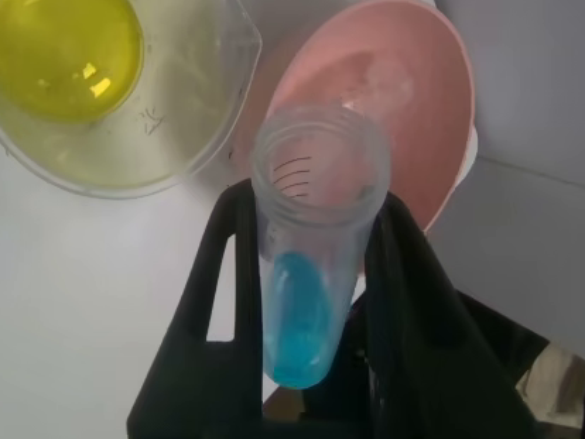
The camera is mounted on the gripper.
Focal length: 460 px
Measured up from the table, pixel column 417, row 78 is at 37 mm.
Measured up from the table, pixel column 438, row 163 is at 54 mm.
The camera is 240 mm above the table.
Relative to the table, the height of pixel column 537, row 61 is 54 mm.
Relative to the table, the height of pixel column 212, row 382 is 188 mm.
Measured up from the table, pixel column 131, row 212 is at 0 mm.
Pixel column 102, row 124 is 0 mm above the table.
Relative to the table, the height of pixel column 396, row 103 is 24 mm.
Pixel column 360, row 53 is 20 mm above the table.
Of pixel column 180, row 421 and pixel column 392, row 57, pixel column 392, row 57 is lower.
